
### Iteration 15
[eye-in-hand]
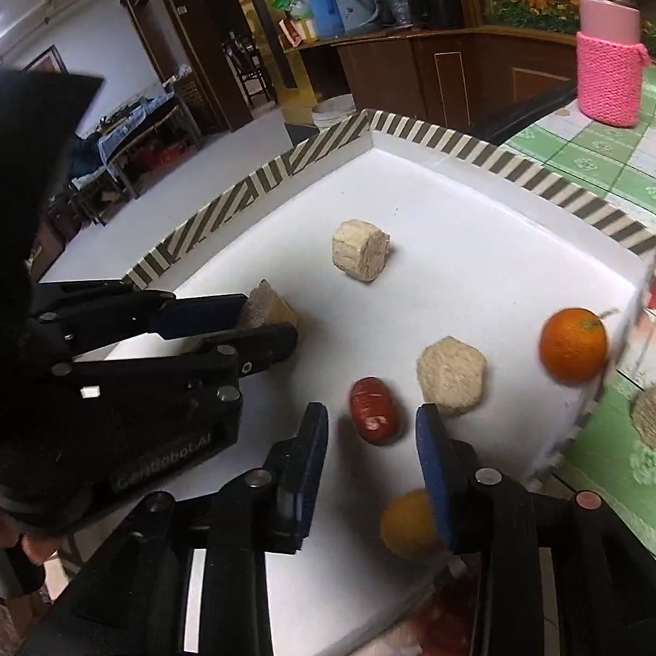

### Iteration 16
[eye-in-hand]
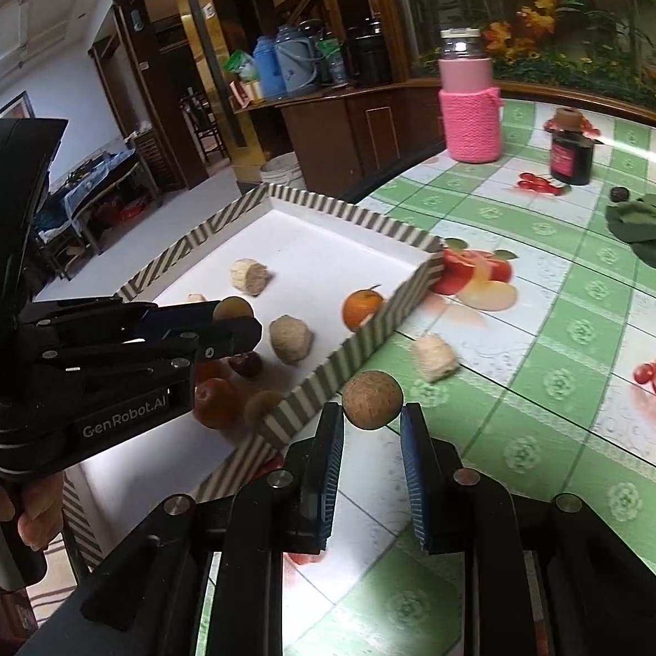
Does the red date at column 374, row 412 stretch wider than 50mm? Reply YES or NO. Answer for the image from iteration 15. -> NO
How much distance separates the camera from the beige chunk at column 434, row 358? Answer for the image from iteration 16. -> 192mm
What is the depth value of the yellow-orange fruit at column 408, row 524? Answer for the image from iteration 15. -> 96mm
